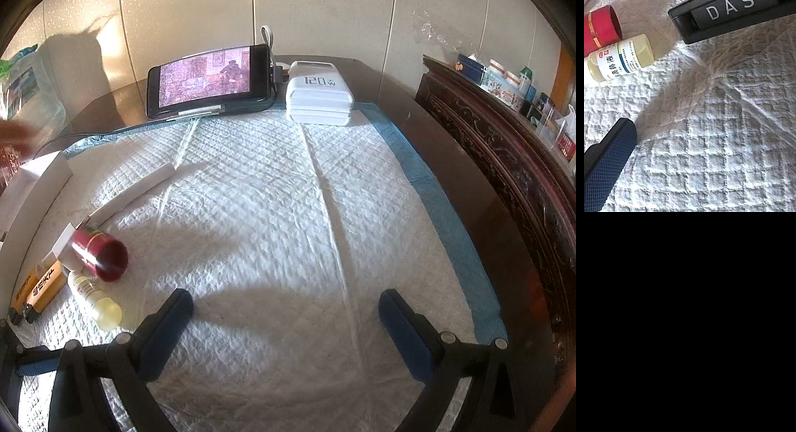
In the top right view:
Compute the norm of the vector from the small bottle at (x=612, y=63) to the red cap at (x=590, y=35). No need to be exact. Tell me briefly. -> They're about 26mm apart.
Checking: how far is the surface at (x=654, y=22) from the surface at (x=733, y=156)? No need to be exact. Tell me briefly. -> Estimated: 108mm.
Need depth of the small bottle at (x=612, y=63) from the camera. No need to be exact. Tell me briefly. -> Looks like 124mm.
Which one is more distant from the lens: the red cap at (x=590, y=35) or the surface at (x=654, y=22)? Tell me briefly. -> It's the surface at (x=654, y=22).
